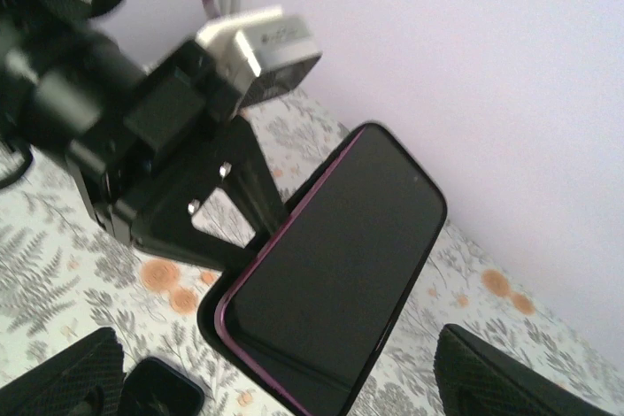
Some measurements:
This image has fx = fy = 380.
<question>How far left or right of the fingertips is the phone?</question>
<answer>Estimate: 0.024 meters right.</answer>
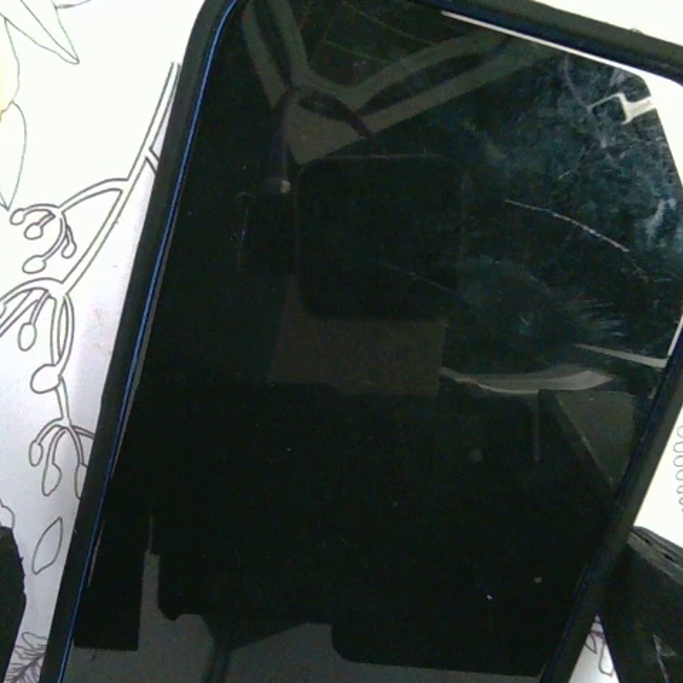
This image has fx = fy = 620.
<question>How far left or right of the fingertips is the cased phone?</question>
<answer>Estimate: 0.014 meters right.</answer>
